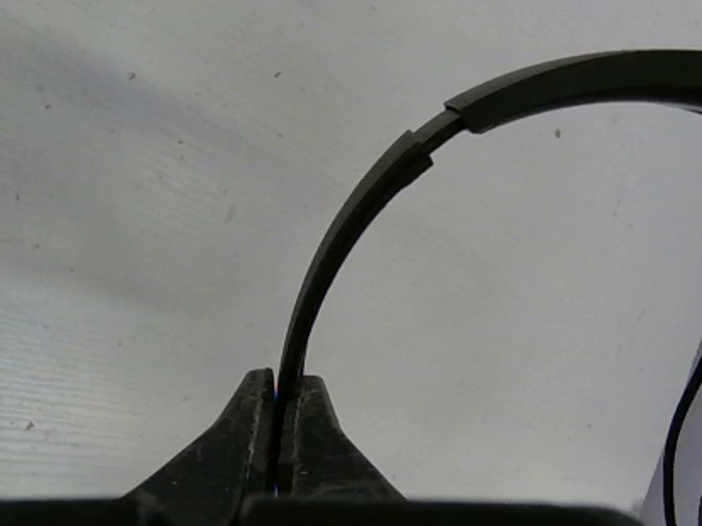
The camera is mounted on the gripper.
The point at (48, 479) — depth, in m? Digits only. 0.249
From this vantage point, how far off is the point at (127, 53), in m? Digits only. 0.243
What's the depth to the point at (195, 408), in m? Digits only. 0.289
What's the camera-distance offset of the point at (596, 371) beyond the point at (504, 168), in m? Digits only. 0.131
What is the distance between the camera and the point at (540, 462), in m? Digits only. 0.506
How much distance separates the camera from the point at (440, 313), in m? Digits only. 0.391
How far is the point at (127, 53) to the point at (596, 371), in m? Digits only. 0.434
